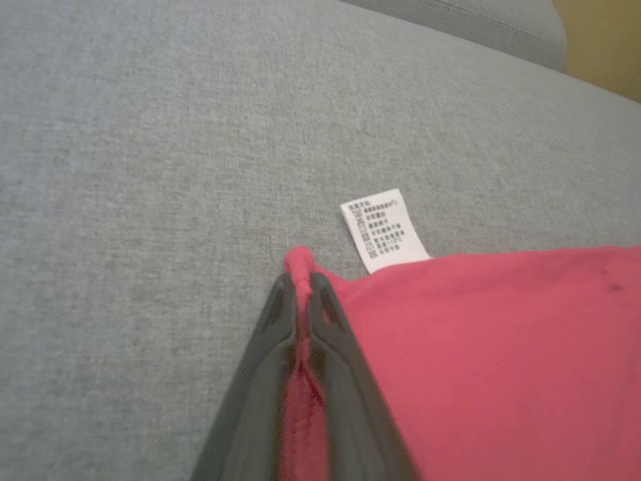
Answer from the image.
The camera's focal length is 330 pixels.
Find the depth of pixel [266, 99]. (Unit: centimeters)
13.8 centimeters

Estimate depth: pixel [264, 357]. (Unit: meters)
0.070 meters

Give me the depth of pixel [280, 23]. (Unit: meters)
0.175 meters

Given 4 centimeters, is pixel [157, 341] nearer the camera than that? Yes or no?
no

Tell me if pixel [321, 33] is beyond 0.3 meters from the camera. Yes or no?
no

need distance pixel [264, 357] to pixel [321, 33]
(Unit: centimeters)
17.9 centimeters

